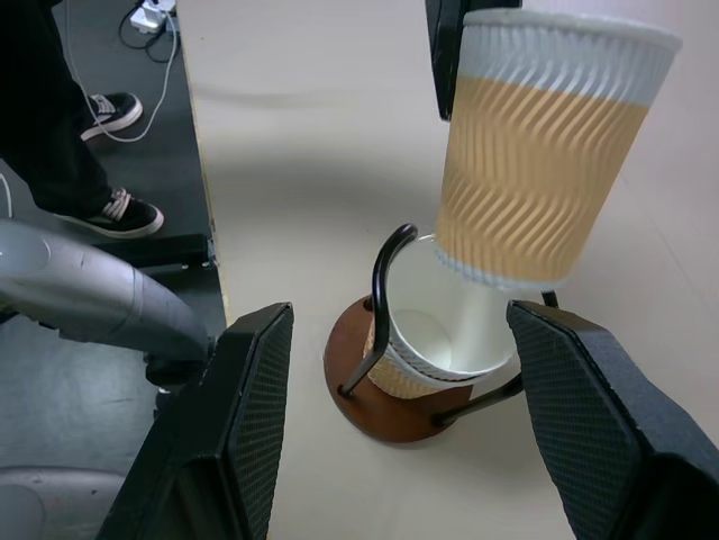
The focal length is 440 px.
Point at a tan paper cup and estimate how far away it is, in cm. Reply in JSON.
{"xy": [555, 95], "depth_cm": 13.0}
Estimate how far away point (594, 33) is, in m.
0.120
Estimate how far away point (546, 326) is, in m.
0.085
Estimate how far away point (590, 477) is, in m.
0.069
